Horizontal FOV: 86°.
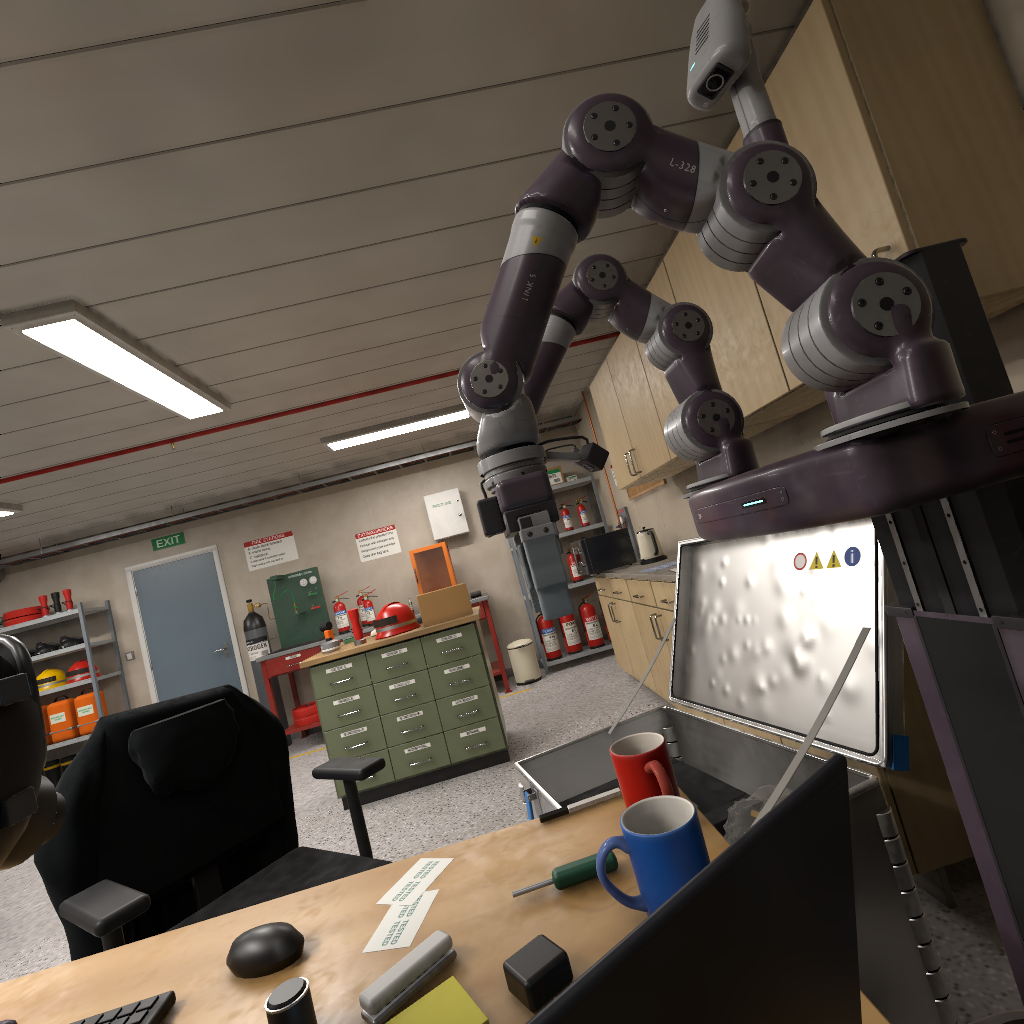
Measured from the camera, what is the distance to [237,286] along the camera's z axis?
217.3 centimetres

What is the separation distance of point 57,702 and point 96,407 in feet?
11.90

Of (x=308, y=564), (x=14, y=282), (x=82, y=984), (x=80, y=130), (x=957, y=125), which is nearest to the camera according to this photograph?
(x=82, y=984)

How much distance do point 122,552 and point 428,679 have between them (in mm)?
4123

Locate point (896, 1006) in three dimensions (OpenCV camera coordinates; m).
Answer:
(0.671, 0.863, 0.955)

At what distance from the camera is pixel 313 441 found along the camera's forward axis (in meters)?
4.37

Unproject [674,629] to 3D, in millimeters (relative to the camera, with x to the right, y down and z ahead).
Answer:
(527, 381, 1776)

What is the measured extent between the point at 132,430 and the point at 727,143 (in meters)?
3.42

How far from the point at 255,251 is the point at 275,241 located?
90 millimetres

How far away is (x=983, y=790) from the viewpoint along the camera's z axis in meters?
0.74

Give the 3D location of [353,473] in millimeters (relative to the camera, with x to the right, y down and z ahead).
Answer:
(-1518, -369, 5240)

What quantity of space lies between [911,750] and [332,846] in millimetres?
2516

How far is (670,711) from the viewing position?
5.551 feet

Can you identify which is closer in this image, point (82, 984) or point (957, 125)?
point (82, 984)

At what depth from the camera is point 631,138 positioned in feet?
1.74

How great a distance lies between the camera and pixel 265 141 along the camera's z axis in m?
1.56

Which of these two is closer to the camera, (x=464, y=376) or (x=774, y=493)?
(x=464, y=376)

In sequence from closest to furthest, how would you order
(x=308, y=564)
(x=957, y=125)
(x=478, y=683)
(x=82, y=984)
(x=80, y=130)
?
(x=82, y=984) → (x=957, y=125) → (x=80, y=130) → (x=478, y=683) → (x=308, y=564)

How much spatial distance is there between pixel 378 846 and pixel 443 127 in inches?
114.28

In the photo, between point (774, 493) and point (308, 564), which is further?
point (308, 564)

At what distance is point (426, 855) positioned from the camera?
2.660ft

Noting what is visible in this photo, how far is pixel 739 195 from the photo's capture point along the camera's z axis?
0.52 m

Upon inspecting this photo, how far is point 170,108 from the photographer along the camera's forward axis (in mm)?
1392
